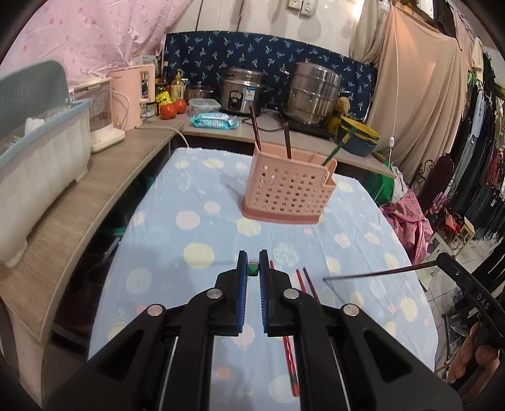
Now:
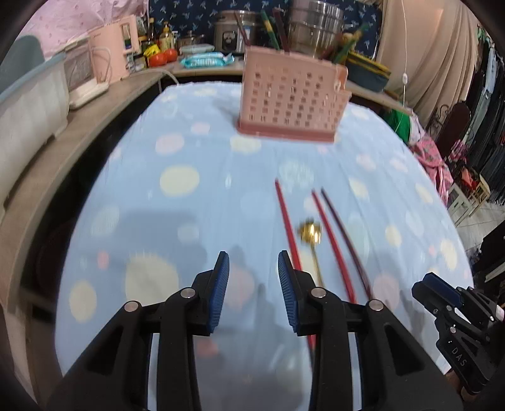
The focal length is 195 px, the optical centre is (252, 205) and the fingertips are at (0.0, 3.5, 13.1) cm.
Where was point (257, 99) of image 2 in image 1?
[261, 192]
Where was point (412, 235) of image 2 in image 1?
[374, 297]
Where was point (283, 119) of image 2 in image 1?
[279, 208]
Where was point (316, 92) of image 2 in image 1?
[308, 188]
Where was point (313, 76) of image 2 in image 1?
[307, 176]
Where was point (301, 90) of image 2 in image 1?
[296, 187]
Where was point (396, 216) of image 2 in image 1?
[361, 284]
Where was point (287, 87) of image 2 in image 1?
[285, 185]
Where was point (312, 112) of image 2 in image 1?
[303, 202]
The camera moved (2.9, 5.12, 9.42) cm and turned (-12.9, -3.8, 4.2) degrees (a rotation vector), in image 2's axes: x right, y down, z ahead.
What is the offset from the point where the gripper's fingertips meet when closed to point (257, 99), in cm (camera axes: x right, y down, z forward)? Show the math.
Match in image 1: (261, 192)
Lens distortion: too large to triangulate
Estimated depth ≈ 26.6 cm
Right of the camera ≈ 0.6 cm
Down from the camera ≈ -16.0 cm
From the fingertips = (right, down, depth) - fingertips = (0.6, -16.0, 26.6) - (0.0, 3.5, 13.1) = (0.6, -19.5, 13.5) cm
Between the fingers? no
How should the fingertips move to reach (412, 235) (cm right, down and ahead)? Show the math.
Match in image 1: (374, 297)
Lens distortion: too large to triangulate
Estimated depth ≈ 22.0 cm
Right of the camera ≈ 24.3 cm
Down from the camera ≈ 4.6 cm
From the fingertips = (right, down, depth) - fingertips = (24.3, 4.6, 22.0) - (0.0, 3.5, 13.1) = (24.3, 1.1, 8.9) cm
Between the fingers? no
